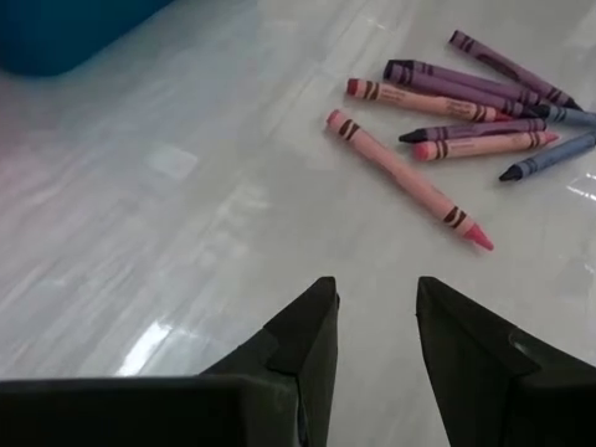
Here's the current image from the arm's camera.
### Switching this landscape shot to portrait by rotating it 90 degrees to the right, is the blue crayon located at (582, 143) above or below the purple crayon located at (462, 41)?
[A] above
[B] below
B

### In a left-to-right scan of the image, is the blue crayon located at (582, 143) met after or before the midpoint?
[A] after
[B] before
A

### Suppose the image is cut down the middle and the two halves trade places. Would the purple crayon located at (462, 41) then sit in the right-hand half?
[A] yes
[B] no
B

